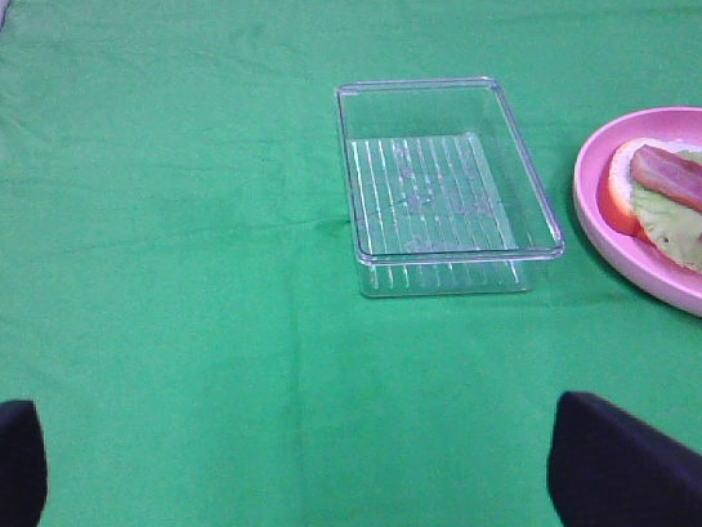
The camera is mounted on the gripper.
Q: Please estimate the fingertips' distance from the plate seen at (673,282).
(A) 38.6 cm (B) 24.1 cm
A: A
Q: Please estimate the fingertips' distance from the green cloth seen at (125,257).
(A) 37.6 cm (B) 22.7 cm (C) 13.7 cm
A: A
